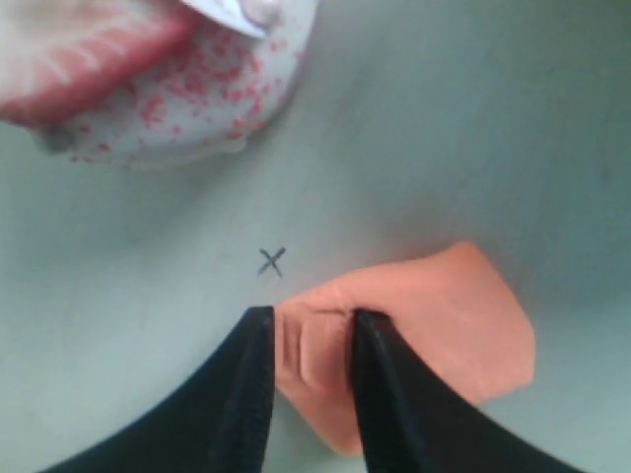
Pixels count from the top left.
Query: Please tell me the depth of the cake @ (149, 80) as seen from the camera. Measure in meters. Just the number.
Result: 0.081
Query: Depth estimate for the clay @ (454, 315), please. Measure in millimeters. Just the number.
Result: 116
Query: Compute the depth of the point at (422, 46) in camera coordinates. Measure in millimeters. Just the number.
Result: 115
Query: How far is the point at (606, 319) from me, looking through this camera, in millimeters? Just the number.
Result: 126
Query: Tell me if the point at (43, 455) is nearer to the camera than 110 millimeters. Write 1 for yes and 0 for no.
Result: 0
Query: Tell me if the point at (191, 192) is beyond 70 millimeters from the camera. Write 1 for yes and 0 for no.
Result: 1
